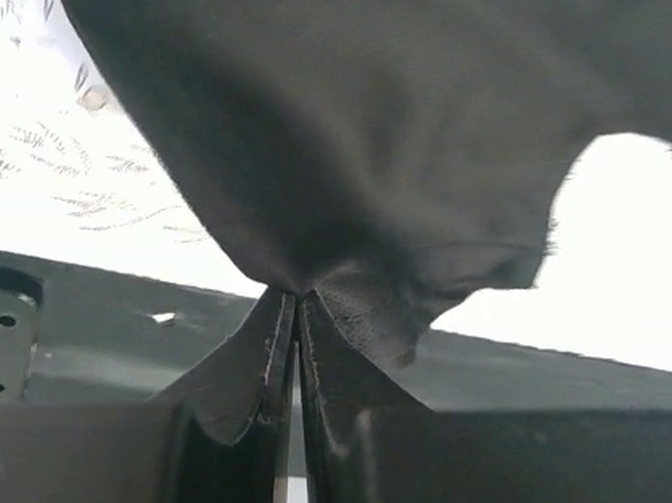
Query: How far back from the lens is the surface at [264, 299]? Round it.
Result: About 0.13 m.
Query: From the camera's point of view, is the surface at [569, 291] or the surface at [110, 108] farther away?
Result: The surface at [569, 291].
Query: What distance is there between the surface at [270, 318] and the surface at [569, 291]? Round it.
Result: About 0.17 m.
Query: Depth estimate for the surface at [597, 95], please. Round it.
Result: About 0.19 m.
Query: In this picture, how far from the camera is the surface at [187, 347]? Round it.
Result: About 0.24 m.
Query: From this vantage point, how far off is the surface at [333, 102]? Round it.
Result: About 0.18 m.
